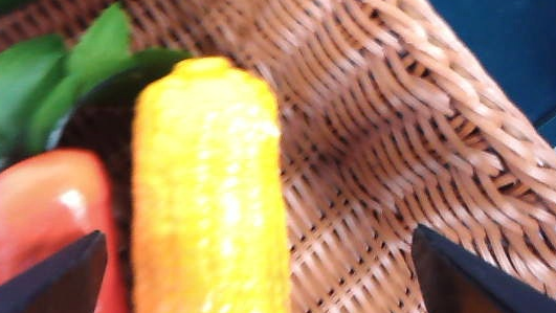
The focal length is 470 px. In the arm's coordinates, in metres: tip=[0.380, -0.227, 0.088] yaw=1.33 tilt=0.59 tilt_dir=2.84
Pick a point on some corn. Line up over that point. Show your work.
Corn: pixel (210, 230)
Where the gripper would land: (263, 240)
Error right in the picture: about -0.014 m
Error up in the picture: about 0.002 m
Picture right, in the arm's axes = (cos(yaw), sin(yaw)) = (cos(1.33), sin(1.33)) = (0.238, 0.971)
Picture up, in the arm's axes = (-sin(yaw), cos(yaw)) = (-0.971, 0.238)
Move = error right * picture right + error up * picture up = -0.014 * (0.238, 0.971) + 0.002 * (-0.971, 0.238) = (-0.005, -0.013) m
New position = tip + move = (0.380, -0.227) + (-0.005, -0.013) = (0.375, -0.240) m
Length of the move = sqrt((-0.005)^2 + (-0.013)^2) = 0.014 m
Lined up before moving (within 0.02 m)? 0.014 < 0.02, so yes
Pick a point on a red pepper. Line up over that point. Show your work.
Red pepper: pixel (54, 230)
Where the gripper would land: (263, 240)
Error right in the picture: about -0.056 m
Error up in the picture: about 0.003 m
Picture right, in the arm's axes = (cos(yaw), sin(yaw)) = (cos(1.33), sin(1.33)) = (0.238, 0.971)
Picture up, in the arm's axes = (-sin(yaw), cos(yaw)) = (-0.971, 0.238)
Move = error right * picture right + error up * picture up = -0.056 * (0.238, 0.971) + 0.003 * (-0.971, 0.238) = (-0.016, -0.054) m
New position = tip + move = (0.380, -0.227) + (-0.016, -0.054) = (0.364, -0.281) m
Length of the move = sqrt((-0.016)^2 + (-0.054)^2) = 0.056 m
Lined up before moving (within 0.02 m)? 0.056 >= 0.02, so no
